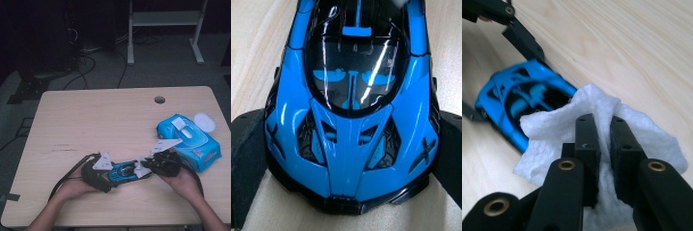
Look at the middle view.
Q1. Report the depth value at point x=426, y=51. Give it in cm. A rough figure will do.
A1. The depth is 9 cm.

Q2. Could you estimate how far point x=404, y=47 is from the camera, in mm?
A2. 93 mm, roughly.

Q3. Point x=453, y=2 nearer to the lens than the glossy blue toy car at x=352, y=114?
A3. no

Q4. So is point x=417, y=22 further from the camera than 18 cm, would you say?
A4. no

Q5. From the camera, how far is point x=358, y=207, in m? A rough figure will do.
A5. Its depth is about 0.09 m.

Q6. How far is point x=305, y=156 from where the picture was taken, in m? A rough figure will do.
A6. Approximately 0.08 m.

